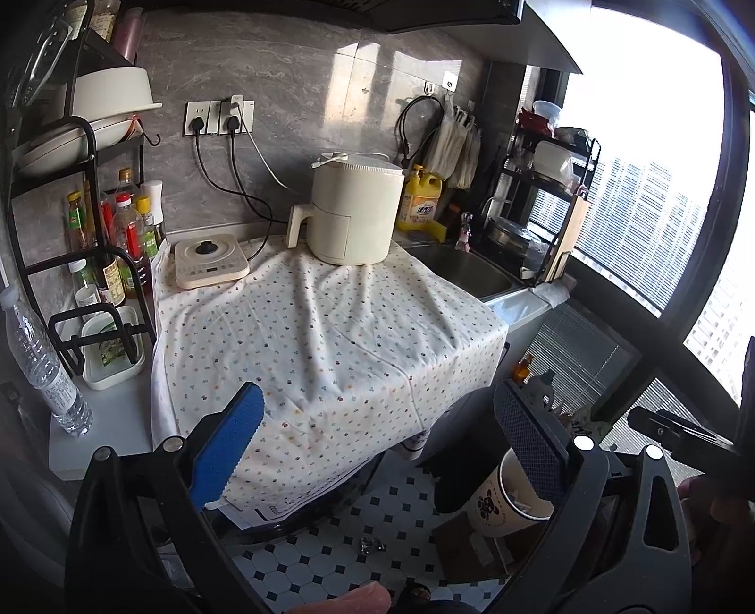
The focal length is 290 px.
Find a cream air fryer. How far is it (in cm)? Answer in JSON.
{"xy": [354, 207], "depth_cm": 62.8}
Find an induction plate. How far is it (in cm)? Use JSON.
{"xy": [210, 262], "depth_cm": 57.1}
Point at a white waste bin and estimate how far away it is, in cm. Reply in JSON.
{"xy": [490, 507], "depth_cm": 55.1}
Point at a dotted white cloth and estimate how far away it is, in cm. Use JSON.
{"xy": [330, 330], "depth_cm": 51.2}
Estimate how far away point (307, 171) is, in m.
0.756
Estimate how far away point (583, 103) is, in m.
0.717
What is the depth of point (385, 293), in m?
0.654
